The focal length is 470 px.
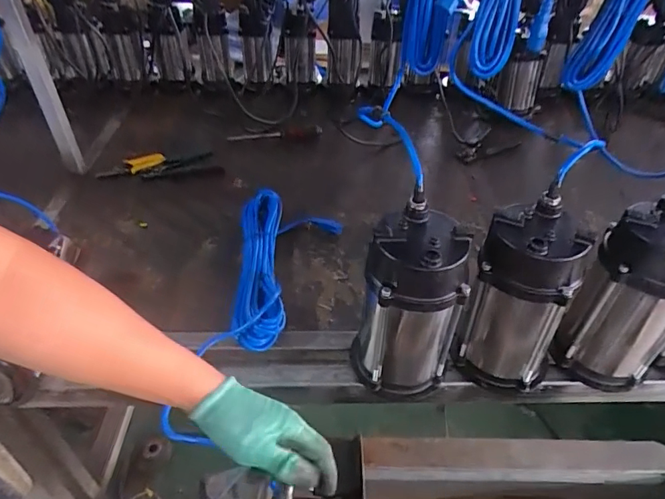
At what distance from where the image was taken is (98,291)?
1.439 ft

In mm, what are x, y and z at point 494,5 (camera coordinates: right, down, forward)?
(217, -326, 625)

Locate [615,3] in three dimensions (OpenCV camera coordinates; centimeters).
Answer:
(40.4, -35.2, 67.0)

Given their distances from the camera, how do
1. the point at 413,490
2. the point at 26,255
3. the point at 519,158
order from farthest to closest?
the point at 519,158
the point at 413,490
the point at 26,255

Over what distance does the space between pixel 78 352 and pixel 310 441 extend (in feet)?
0.780

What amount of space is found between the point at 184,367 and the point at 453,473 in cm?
37.7

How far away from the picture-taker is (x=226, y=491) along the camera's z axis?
3.737 feet

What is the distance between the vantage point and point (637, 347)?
2.078 feet

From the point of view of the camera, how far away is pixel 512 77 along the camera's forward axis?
121.3 centimetres

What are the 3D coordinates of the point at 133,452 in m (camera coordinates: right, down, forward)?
(-0.576, 0.588, 1.354)

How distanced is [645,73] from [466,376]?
44.79 inches

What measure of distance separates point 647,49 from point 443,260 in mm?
1147

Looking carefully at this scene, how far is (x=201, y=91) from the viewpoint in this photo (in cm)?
128.4

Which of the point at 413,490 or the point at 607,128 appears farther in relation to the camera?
the point at 607,128

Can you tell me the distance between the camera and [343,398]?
70.0 centimetres

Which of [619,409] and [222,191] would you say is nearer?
[222,191]

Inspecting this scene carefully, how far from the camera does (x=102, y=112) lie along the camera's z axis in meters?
1.221

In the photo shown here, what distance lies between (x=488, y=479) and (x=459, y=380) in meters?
0.137

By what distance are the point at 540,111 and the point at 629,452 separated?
932 millimetres

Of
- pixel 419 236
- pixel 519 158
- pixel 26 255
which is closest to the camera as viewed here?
pixel 26 255

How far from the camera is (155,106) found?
1.332 metres

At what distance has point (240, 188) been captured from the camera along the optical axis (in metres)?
1.009

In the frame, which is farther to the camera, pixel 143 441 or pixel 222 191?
pixel 143 441
